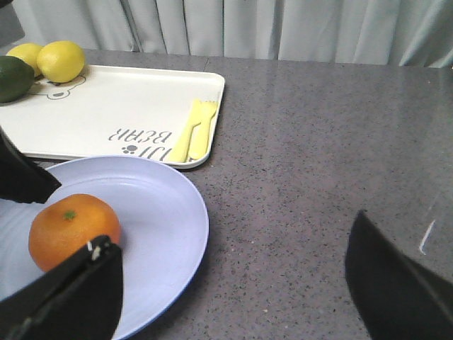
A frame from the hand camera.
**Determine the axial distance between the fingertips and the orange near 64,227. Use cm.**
About 15.3 cm along the axis.

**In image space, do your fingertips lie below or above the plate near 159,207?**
The fingertips appear below the plate near 159,207 in the image.

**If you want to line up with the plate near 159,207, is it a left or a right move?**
It's left for the plate near 159,207.

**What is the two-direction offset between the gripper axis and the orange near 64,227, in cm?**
You'd move 13.6 cm to the left and 8.1 cm down.

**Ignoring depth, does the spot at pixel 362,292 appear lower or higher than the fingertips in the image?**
The spot at pixel 362,292 is lower in the image.

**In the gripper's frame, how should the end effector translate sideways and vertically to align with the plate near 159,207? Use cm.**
To center the plate near 159,207 on the tool axis, the gripper moves 7.6 cm to the left and 10.9 cm down.

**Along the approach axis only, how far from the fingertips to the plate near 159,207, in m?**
The plate near 159,207 is 0.242 m ahead.

